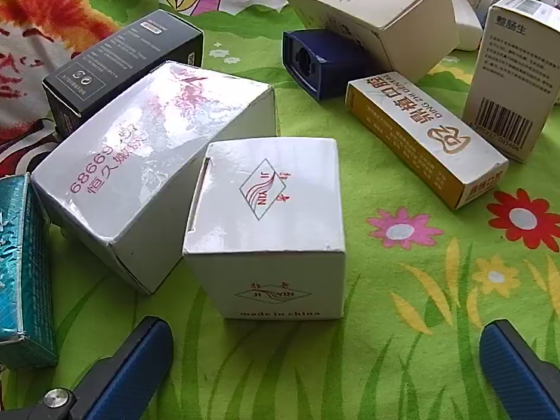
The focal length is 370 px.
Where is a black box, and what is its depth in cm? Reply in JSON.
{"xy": [118, 61], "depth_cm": 14.8}
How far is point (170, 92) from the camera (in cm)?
13.8
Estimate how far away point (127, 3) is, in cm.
20.0
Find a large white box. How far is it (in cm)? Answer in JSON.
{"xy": [393, 7], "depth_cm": 15.7}
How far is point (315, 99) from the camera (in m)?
0.19
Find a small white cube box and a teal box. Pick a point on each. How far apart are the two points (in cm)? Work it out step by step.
Small white cube box: pixel (264, 244), depth ≈ 8.5 cm
Teal box: pixel (19, 327), depth ≈ 8.6 cm
Difference across the image ≈ 9.3 cm
Depth difference = 8.6 - 8.5 = 0.1 cm
Total distance = √(difference across the image² + depth difference²) = √(9.3² + 0.1²) = 9.3 cm
